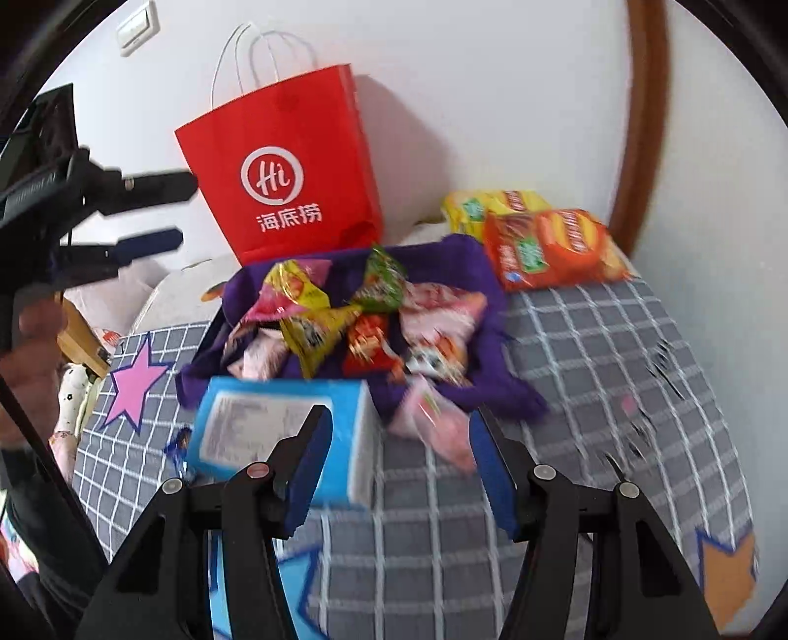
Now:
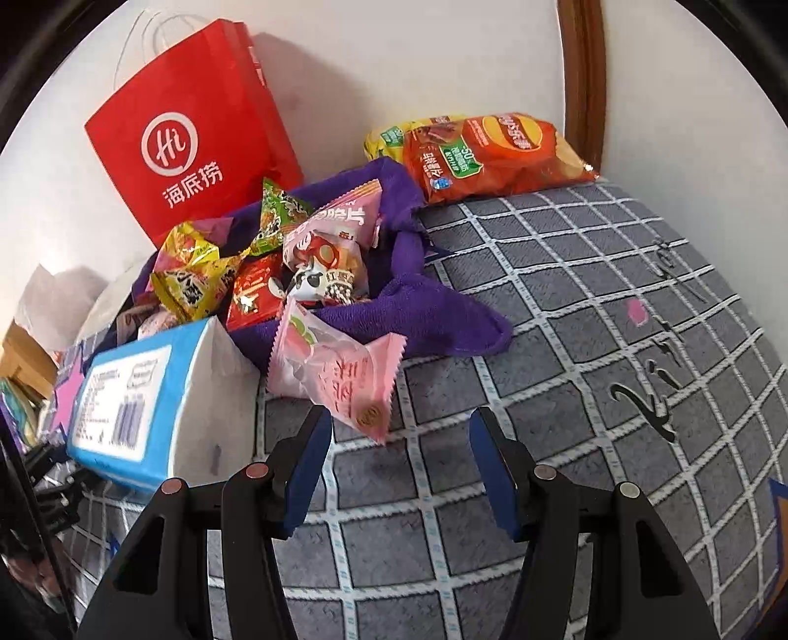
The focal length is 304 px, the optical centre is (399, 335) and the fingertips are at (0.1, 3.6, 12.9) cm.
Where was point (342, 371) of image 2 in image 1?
[455, 431]
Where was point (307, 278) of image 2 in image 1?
[429, 361]
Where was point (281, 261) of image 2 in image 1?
[397, 331]
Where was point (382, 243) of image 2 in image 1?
[474, 336]
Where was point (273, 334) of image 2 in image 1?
[403, 396]
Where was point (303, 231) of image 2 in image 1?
[426, 323]
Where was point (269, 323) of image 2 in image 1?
[400, 388]
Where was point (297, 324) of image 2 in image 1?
[427, 397]
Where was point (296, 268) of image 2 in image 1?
[414, 344]
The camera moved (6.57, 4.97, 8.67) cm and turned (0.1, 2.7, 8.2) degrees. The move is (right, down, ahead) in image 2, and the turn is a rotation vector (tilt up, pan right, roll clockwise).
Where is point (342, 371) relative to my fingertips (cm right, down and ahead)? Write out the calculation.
In image 1: (455, 431)
Lens distortion: small
With the camera's turn undone = (455, 431) rotated by (-0.1, -2.7, -8.2) degrees = (453, 423)
Disparity in x = 453 - 342 = 111 px
Pixels from centre = 453 - 399 = 54 px
Depth = (focal length × move right - pixels from centre × move ahead) / disparity = (304 × 6.57 - 54 × 8.67) / 111 = (1997.28 - 468.18) / 111 = 1529.1 / 111 = 13.8 cm
Right of the camera = (x - centre x) × depth / focal length = (342 - 399) × 13.8 / 304 = -2.6 cm
Down from the camera = (y - centre y) × depth / focal length = (371 - 335) × 13.8 / 304 = 1.6 cm
Offset = (right, down, depth) - fingertips = (-2.6, 1.6, 13.8) - (0.1, 3.6, 12.9) = (-2.7, -2.0, 0.9) cm
Would closing now pinch that exact spot? maybe
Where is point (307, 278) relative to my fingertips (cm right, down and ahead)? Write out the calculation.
In image 1: (429, 361)
Lens distortion: small
With the camera's turn undone = (429, 361) rotated by (-0.1, -2.7, -8.2) degrees = (418, 358)
Disparity in x = 418 - 307 = 111 px
Pixels from centre = 418 - 399 = 19 px
Depth = (focal length × move right - pixels from centre × move ahead) / disparity = (304 × 6.57 - 19 × 8.67) / 111 = (1997.28 - 164.73) / 111 = 1832.55 / 111 = 16.5 cm
Right of the camera ≈ -5.3 cm
Down from the camera ≈ -3.2 cm
Offset = (right, down, depth) - fingertips = (-5.3, -3.2, 16.5) - (0.1, 3.6, 12.9) = (-5.4, -6.8, 3.6) cm
Would closing now pinch that exact spot? no
